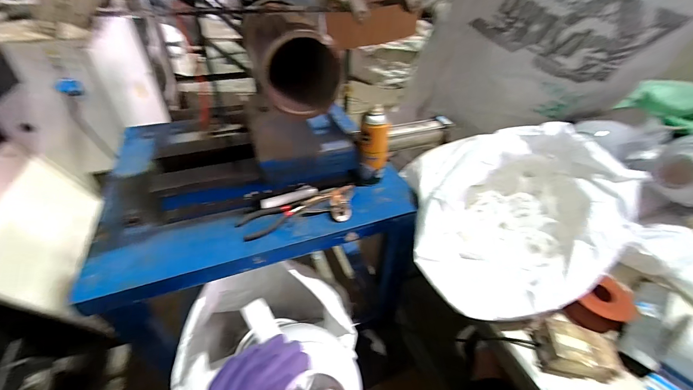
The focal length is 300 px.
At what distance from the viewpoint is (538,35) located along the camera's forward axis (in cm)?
67.2

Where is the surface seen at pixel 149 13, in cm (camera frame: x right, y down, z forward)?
(-119.9, -110.7, 179.6)

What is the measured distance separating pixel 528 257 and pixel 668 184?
36.6cm

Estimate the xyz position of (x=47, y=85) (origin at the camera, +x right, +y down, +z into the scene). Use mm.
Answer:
(-952, -349, 940)

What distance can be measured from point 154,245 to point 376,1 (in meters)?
0.596

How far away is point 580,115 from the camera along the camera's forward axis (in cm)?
78.5

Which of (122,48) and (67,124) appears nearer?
(67,124)

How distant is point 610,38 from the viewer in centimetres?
62.4

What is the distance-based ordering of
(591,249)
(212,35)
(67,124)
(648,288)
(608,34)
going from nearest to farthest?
(591,249)
(648,288)
(608,34)
(67,124)
(212,35)

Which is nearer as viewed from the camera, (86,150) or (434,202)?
(434,202)

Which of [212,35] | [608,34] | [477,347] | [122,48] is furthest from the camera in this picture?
[212,35]

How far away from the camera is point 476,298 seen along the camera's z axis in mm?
514

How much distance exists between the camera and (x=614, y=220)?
513mm

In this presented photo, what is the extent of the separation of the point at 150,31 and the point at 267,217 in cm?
198.3

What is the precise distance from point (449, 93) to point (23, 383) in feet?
4.930

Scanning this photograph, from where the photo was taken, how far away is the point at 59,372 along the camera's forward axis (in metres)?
0.912

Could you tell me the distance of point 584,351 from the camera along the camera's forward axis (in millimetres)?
446

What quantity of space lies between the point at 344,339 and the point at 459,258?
274 mm

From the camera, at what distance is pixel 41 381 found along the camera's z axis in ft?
2.810

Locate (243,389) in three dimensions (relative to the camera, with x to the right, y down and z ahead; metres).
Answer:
(-0.092, 0.175, 0.264)

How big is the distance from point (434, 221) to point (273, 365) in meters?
0.383

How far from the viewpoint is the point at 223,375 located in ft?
0.960

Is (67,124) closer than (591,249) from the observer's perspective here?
No
